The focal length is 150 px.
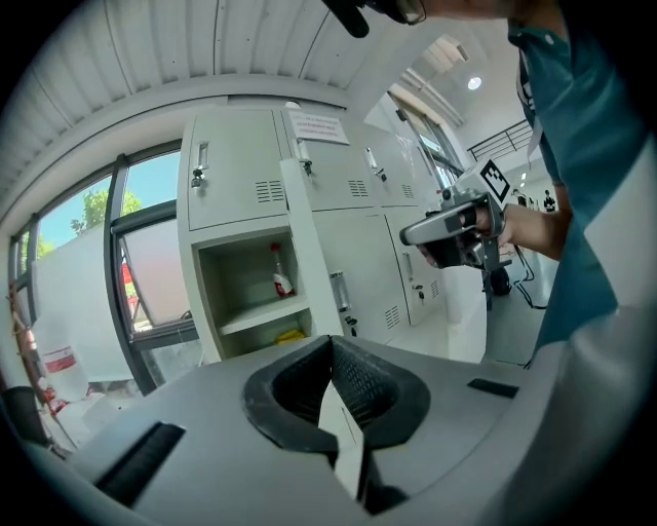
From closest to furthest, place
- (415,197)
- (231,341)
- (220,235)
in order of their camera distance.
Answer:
(220,235) < (231,341) < (415,197)

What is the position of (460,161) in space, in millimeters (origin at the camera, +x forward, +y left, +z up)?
(3264, -3848, 2891)

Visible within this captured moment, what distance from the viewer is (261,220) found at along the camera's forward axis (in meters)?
0.369

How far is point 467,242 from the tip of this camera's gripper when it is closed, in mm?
223

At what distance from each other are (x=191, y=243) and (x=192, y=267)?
0.056m

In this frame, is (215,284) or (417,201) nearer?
(215,284)

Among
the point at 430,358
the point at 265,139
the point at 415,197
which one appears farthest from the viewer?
the point at 415,197

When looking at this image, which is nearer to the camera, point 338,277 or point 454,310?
point 338,277

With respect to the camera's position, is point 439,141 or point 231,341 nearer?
point 231,341

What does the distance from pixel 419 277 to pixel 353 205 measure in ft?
1.305

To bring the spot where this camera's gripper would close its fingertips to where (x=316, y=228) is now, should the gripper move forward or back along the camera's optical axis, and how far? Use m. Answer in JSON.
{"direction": "forward", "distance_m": 0.317}

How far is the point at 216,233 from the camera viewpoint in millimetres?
320

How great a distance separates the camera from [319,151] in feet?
1.541

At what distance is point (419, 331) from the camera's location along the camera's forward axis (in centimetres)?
55.4

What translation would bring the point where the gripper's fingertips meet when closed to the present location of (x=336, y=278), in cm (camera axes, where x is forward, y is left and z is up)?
(31.7, -1.2, 0.1)

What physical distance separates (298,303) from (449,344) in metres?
0.850

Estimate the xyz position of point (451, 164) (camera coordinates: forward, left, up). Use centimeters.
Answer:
(304.6, -319.1, 249.8)

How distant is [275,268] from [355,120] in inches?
31.87

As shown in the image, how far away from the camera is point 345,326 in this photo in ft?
1.345

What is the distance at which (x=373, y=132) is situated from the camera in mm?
622

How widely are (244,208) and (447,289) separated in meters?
0.948

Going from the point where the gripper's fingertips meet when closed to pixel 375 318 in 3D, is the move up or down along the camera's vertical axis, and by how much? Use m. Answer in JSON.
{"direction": "down", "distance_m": 0.136}

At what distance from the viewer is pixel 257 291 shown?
0.664m

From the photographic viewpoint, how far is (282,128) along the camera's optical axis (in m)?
0.424

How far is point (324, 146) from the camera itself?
48.2 centimetres

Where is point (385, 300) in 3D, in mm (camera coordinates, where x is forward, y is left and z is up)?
(494, -189, -135)

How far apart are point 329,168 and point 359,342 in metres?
0.522
